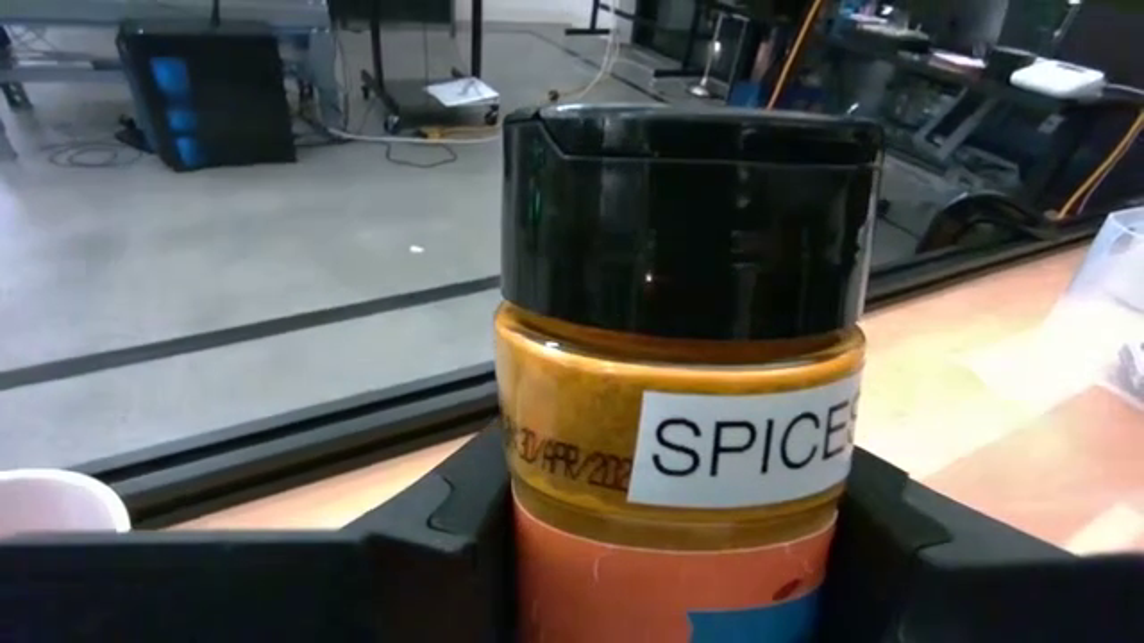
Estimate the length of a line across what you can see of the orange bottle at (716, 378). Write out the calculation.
True span ≈ 4.2 cm
Opposite edges: (499, 370), (858, 384)
Span in pixels = sqrt((858 - 499)^2 + (384 - 370)^2) = 359 px
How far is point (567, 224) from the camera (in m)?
0.062
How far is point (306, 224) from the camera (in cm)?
223.9
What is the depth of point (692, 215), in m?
0.058
